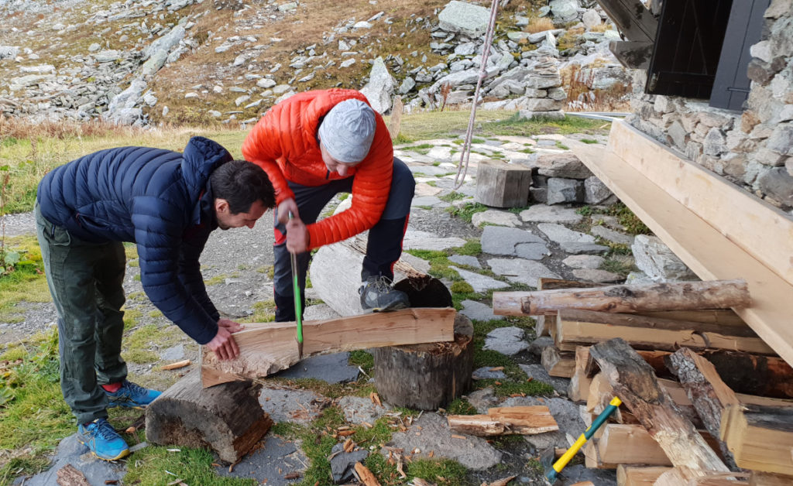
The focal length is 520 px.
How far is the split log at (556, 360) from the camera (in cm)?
349.6
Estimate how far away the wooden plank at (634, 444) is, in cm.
250.0
